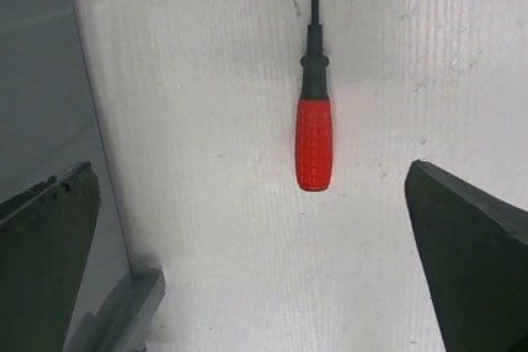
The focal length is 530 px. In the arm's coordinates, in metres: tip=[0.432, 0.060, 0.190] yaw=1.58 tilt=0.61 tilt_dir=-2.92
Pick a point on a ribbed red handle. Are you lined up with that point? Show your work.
Ribbed red handle: pixel (313, 152)
Where the gripper would land if lowered vertically: (302, 45)
Offset right in the picture: about 0.008 m
Offset up in the picture: about -0.059 m
Picture right, in the arm's axes = (cos(yaw), sin(yaw)) = (cos(1.58), sin(1.58)) = (-0.009, 1.000)
Picture up, in the arm's axes = (-sin(yaw), cos(yaw)) = (-1.000, -0.009)
Move = offset right * picture right + offset up * picture up = 0.008 * (-0.009, 1.000) + (-0.059) * (-1.000, -0.009) = (0.059, 0.009) m
New position = tip + move = (0.432, 0.060) + (0.059, 0.009) = (0.491, 0.069) m
Length of the move = sqrt(0.059^2 + 0.009^2) = 0.060 m
Lined up (within 0.02 m)? 0.060 >= 0.02, so no
